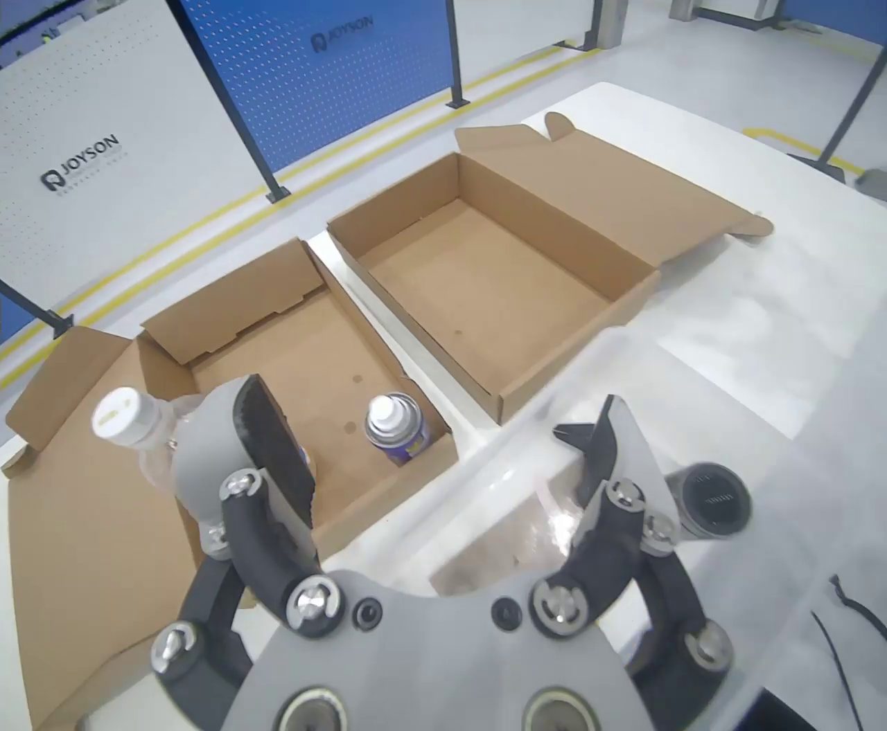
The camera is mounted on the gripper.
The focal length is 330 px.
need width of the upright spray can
About 4.3 centimeters, judging by the image.
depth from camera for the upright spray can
I'd estimate 22.9 centimeters.
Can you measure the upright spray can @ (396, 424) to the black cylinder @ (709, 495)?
Close to 21.8 centimeters.
